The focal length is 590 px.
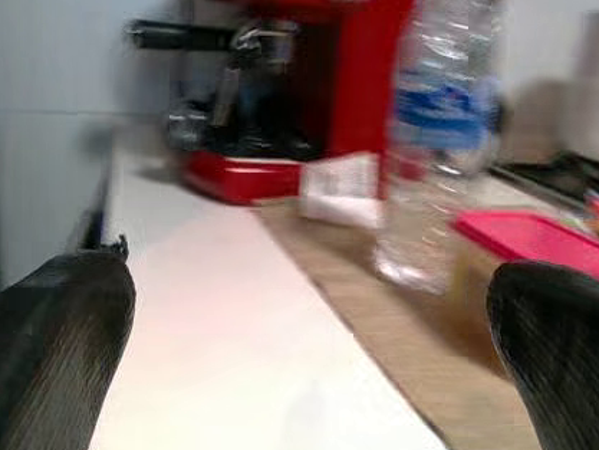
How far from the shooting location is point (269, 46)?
573mm

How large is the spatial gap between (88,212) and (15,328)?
27.67 inches

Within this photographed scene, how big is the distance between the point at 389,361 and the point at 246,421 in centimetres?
9.4

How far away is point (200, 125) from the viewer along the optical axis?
0.552 m

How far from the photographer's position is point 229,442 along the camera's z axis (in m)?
0.242

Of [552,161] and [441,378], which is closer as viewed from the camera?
[441,378]

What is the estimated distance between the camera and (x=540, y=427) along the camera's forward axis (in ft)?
0.295

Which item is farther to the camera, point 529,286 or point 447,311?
point 447,311

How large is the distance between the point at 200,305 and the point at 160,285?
0.122ft

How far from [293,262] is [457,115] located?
157 millimetres

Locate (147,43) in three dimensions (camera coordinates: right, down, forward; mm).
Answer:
(-147, -176, 556)

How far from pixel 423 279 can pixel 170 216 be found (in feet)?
0.744

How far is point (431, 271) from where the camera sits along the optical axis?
393mm

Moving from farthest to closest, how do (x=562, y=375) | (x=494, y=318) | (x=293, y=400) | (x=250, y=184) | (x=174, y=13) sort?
(x=174, y=13), (x=250, y=184), (x=293, y=400), (x=494, y=318), (x=562, y=375)

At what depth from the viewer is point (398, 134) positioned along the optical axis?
0.374 meters

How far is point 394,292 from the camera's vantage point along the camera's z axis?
1.295 ft

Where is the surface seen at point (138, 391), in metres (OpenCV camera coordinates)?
(-0.074, 0.077, 0.265)

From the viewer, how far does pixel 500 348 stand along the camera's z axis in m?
0.103

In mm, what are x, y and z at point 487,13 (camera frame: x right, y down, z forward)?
(111, -125, 347)

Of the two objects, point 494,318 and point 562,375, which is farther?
point 494,318

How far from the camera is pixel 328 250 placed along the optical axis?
1.498 feet

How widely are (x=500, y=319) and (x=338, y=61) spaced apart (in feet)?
1.518

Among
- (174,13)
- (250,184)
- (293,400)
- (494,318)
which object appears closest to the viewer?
(494,318)
